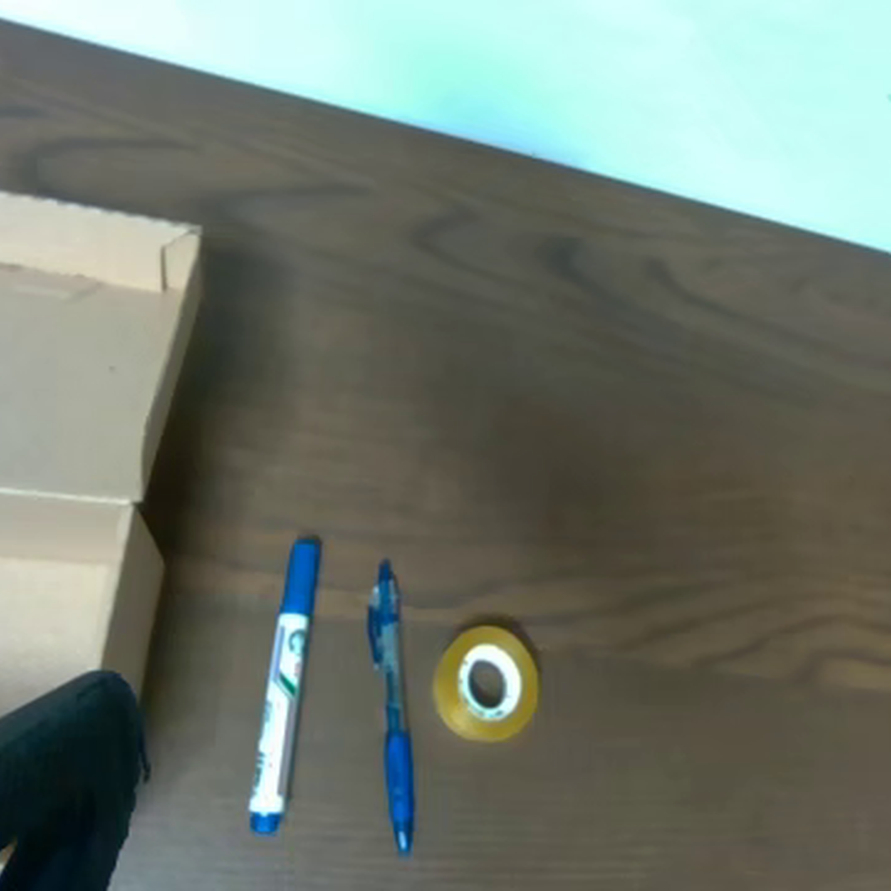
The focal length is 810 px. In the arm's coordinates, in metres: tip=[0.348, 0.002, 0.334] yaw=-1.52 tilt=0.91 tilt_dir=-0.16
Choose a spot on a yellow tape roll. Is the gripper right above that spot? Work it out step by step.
Yellow tape roll: pixel (486, 721)
Going straight down, the gripper lands at: (345, 804)
Error right in the picture ≈ 0.066 m
Error up in the picture ≈ 0.040 m
Picture right, in the arm's axes = (cos(yaw), sin(yaw)) = (cos(-1.52), sin(-1.52)) = (0.051, -0.999)
Picture up, in the arm's axes = (-sin(yaw), cos(yaw)) = (0.999, 0.051)
Move = error right * picture right + error up * picture up = 0.066 * (0.051, -0.999) + 0.040 * (0.999, 0.051) = (0.043, -0.064) m
New position = tip + move = (0.348, 0.002) + (0.043, -0.064) = (0.391, -0.062) m
Length of the move = sqrt(0.043^2 + (-0.064)^2) = 0.077 m
Lined up (within 0.02 m)? 0.077 >= 0.02, so no
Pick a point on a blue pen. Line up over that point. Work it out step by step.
Blue pen: pixel (280, 701)
Going straight down, the gripper lands at: (345, 804)
Error right in the picture ≈ -0.037 m
Error up in the picture ≈ 0.045 m
Picture right, in the arm's axes = (cos(yaw), sin(yaw)) = (cos(-1.52), sin(-1.52)) = (0.051, -0.999)
Picture up, in the arm's axes = (-sin(yaw), cos(yaw)) = (0.999, 0.051)
Move = error right * picture right + error up * picture up = -0.037 * (0.051, -0.999) + 0.045 * (0.999, 0.051) = (0.043, 0.039) m
New position = tip + move = (0.348, 0.002) + (0.043, 0.039) = (0.391, 0.041) m
Length of the move = sqrt(0.043^2 + 0.039^2) = 0.058 m
Lined up before the move (within 0.02 m)? 0.058 >= 0.02, so no
